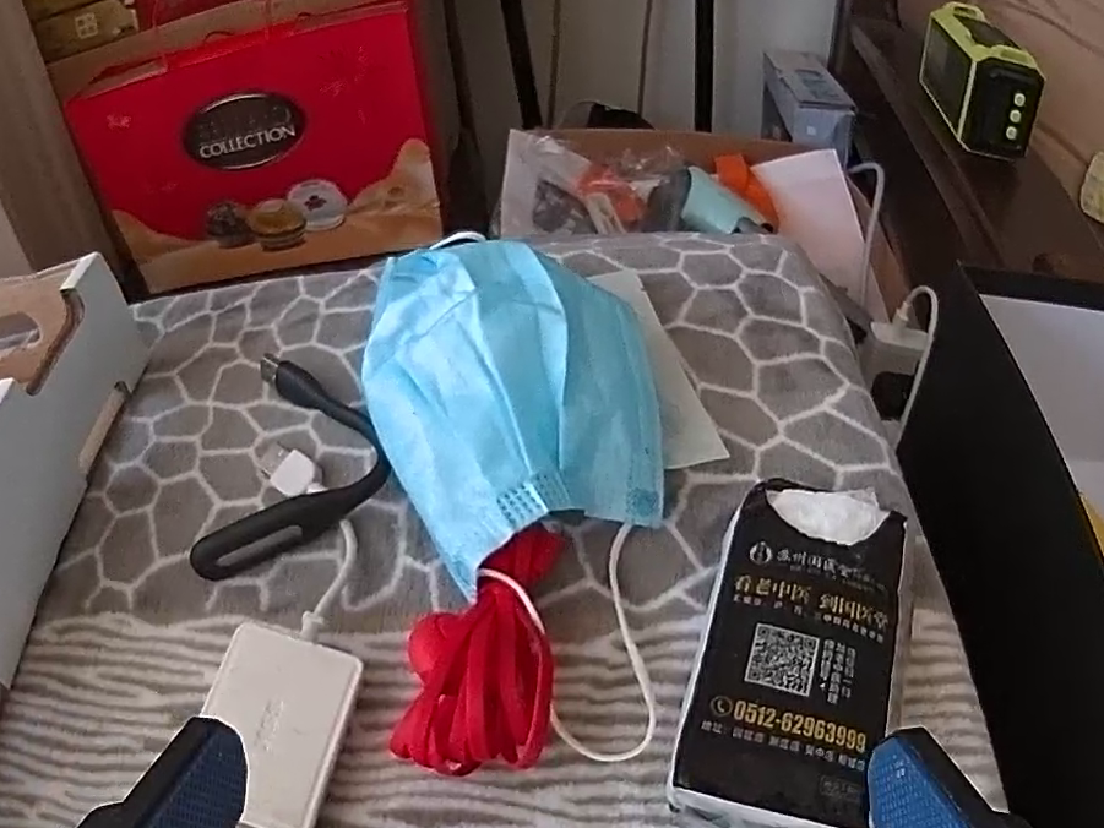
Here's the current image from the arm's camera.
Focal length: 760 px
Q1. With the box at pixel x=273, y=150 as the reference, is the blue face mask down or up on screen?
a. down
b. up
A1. a. down

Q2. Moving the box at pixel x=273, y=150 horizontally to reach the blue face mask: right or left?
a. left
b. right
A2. b. right

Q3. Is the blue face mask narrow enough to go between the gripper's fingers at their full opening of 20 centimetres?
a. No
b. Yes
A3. b. Yes

